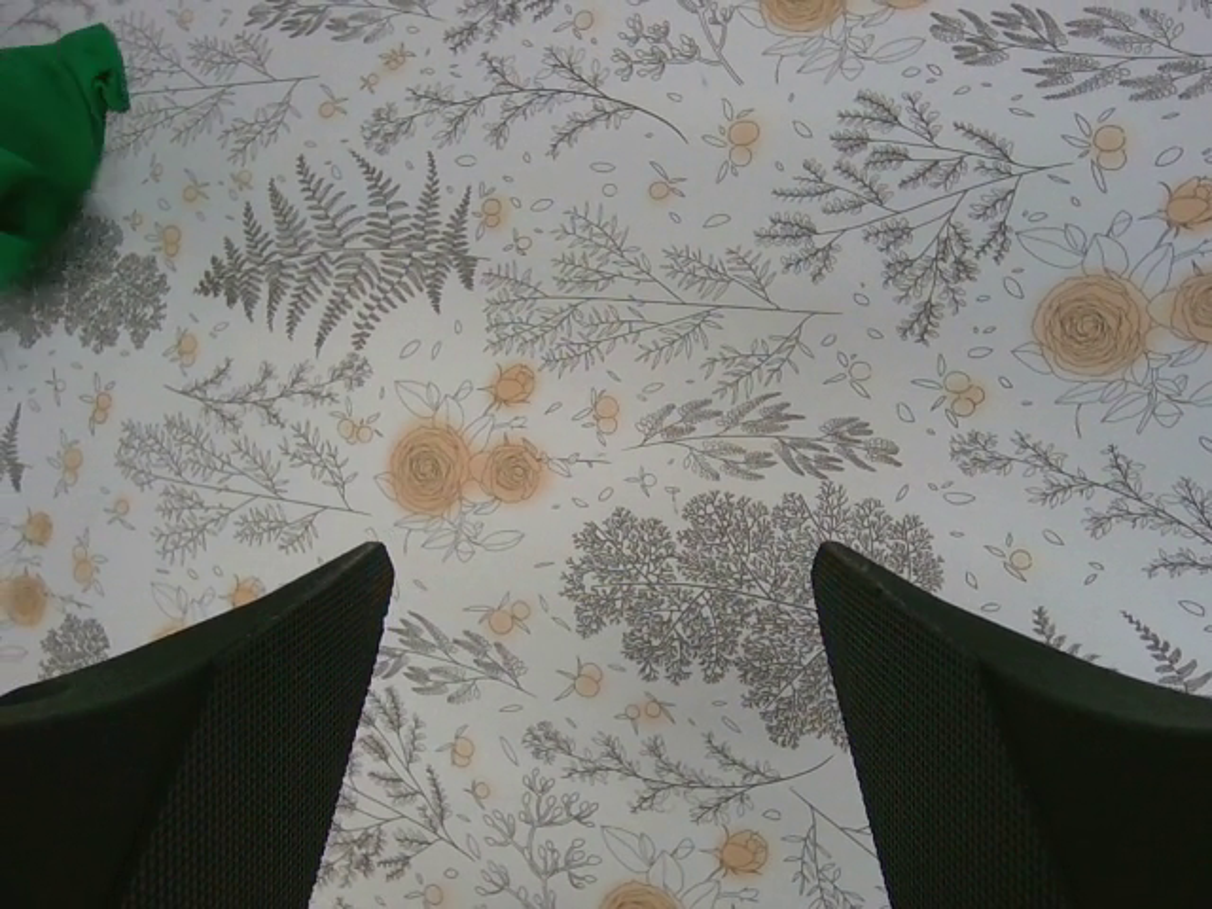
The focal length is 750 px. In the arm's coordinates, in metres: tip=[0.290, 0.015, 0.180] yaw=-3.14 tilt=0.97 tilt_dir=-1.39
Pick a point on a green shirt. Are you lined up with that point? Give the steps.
Green shirt: at (61, 86)
Where the gripper would land if lowered vertically: (705, 537)
Gap right in the picture ≈ -0.327 m
Gap up in the picture ≈ 0.229 m
Picture right, in the arm's axes = (cos(yaw), sin(yaw)) = (cos(-3.14), sin(-3.14)) = (-1.000, -0.002)
Picture up, in the arm's axes = (-sin(yaw), cos(yaw)) = (0.002, -1.000)
Move = gap right × picture right + gap up × picture up = -0.327 × (-1.000, -0.002) + 0.229 × (0.002, -1.000) = (0.327, -0.228) m
Target = tip + move = (0.290, 0.015) + (0.327, -0.228) = (0.617, -0.213) m
Length of the move = √(0.327² + (-0.228)²) = 0.399 m
Lined up (within 0.02 m)? 0.399 ≥ 0.02, so no
